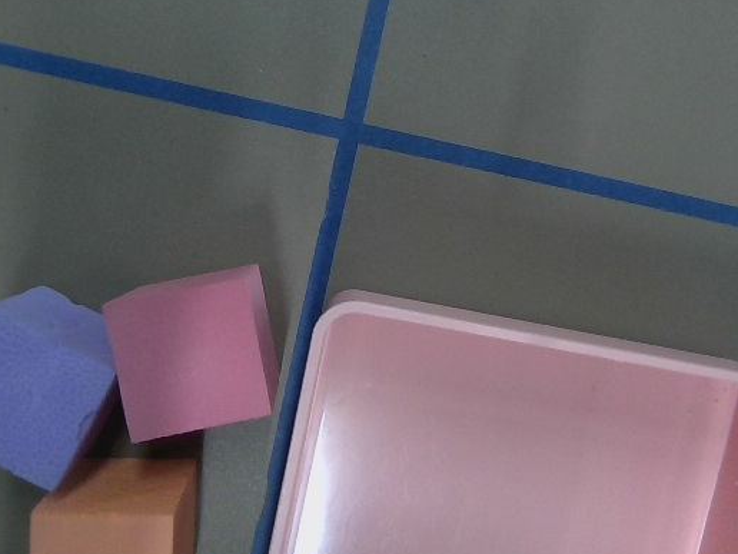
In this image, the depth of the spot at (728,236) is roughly 35.0 centimetres.
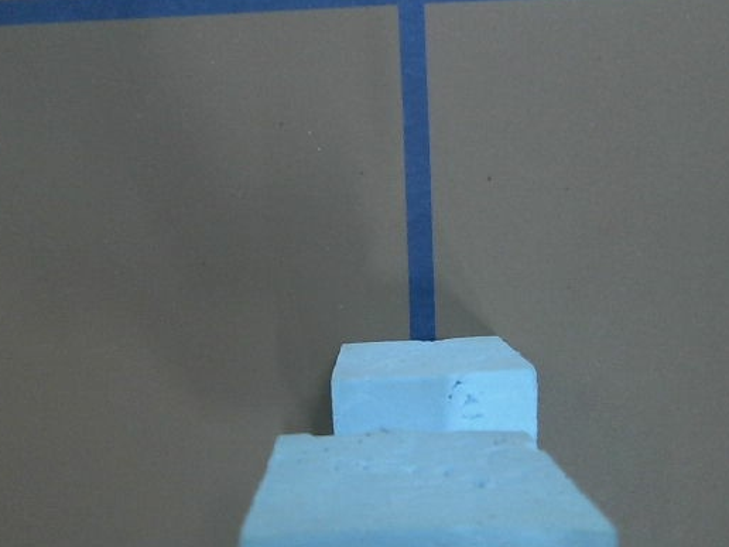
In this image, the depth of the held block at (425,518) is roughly 12.1 centimetres.
